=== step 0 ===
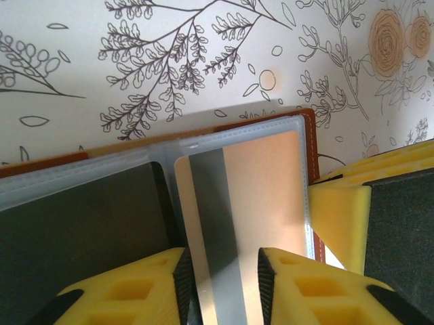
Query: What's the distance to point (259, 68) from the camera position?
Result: ~11.1 cm
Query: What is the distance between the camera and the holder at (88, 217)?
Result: ~7.5 cm
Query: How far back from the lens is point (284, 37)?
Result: ~11.6 cm
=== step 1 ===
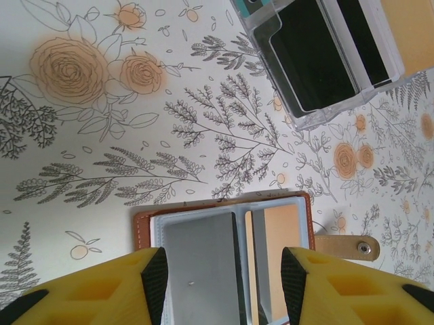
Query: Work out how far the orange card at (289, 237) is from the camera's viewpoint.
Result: ~21.3 cm
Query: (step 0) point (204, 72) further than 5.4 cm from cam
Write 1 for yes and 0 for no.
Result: 1
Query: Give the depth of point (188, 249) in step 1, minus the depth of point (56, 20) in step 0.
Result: 9.5 cm
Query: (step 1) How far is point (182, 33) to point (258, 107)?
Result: ~8.3 cm
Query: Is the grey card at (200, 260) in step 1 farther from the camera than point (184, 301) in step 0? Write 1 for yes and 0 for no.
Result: 1
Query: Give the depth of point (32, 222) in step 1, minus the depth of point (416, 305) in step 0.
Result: 5.0 cm
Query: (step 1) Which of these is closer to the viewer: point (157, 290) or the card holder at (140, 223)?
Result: point (157, 290)
